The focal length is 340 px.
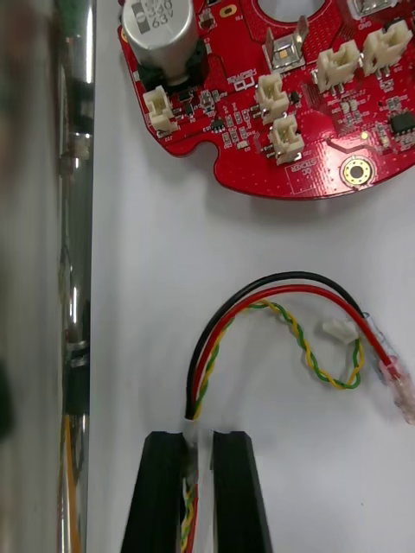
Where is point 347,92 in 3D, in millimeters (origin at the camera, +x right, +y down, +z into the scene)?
(36, -44, 82)

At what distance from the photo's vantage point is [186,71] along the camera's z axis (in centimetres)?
8.1

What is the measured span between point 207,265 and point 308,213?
3.3 cm

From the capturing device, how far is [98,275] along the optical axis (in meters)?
0.106

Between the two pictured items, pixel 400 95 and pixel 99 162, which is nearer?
pixel 400 95

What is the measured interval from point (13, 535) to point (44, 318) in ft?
0.211

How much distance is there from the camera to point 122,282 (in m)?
0.106

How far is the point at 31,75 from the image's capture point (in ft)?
0.292

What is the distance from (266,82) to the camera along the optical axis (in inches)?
3.06

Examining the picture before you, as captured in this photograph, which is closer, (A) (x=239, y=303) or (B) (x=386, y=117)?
(B) (x=386, y=117)

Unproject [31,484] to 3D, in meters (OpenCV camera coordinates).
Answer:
(-0.051, 0.063, 0.102)

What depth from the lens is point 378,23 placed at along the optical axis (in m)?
0.081

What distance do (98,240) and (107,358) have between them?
38mm

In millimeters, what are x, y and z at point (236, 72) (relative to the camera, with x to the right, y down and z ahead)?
(9, -52, 86)

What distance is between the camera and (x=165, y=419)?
110mm

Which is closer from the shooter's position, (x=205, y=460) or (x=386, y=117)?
(x=386, y=117)

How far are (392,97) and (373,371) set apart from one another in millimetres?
75

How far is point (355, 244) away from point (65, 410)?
10.3cm

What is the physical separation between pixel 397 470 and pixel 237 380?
0.057 meters

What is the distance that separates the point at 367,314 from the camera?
100mm

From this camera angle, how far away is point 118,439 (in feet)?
0.369
